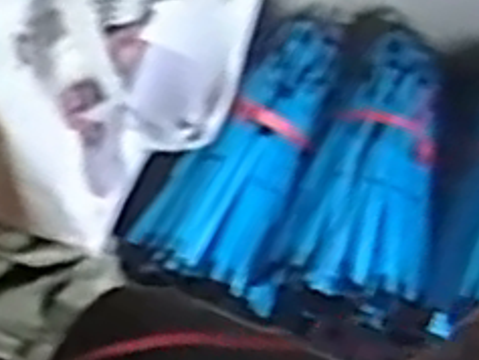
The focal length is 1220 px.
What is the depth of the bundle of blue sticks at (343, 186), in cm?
111.2
